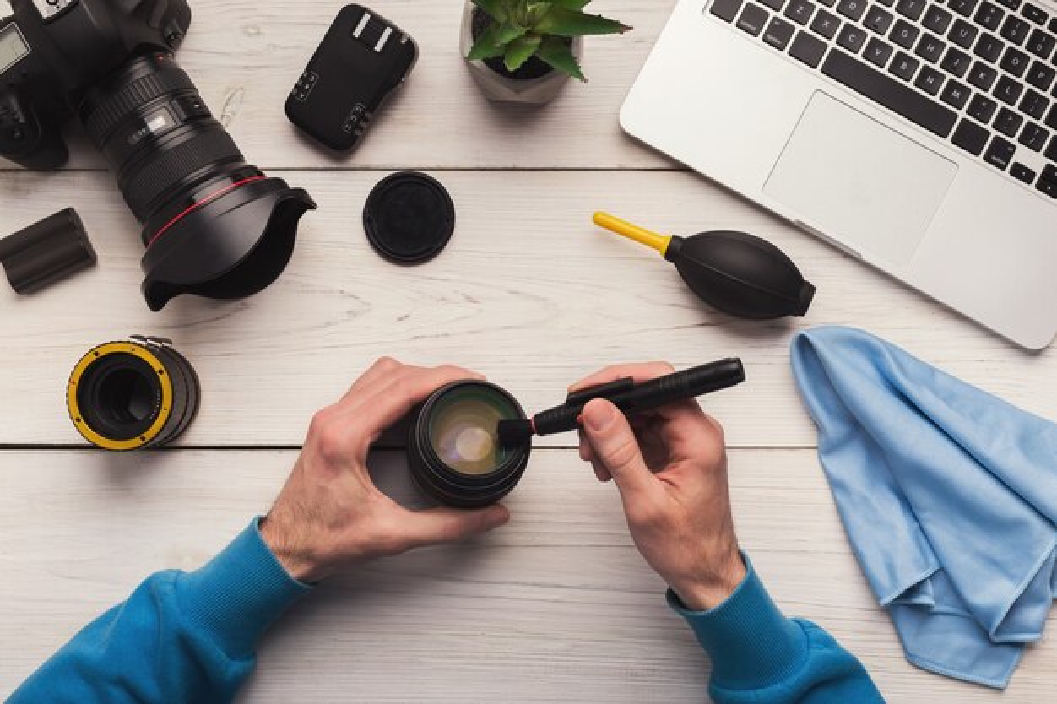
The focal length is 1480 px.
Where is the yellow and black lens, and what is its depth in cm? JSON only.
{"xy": [132, 395], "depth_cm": 94.6}
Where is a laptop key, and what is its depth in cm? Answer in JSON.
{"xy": [890, 93], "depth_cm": 94.7}
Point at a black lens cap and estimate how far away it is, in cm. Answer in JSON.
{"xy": [409, 218], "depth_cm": 96.6}
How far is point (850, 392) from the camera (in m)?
0.943
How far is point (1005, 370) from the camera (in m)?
0.970
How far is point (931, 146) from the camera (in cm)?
94.7
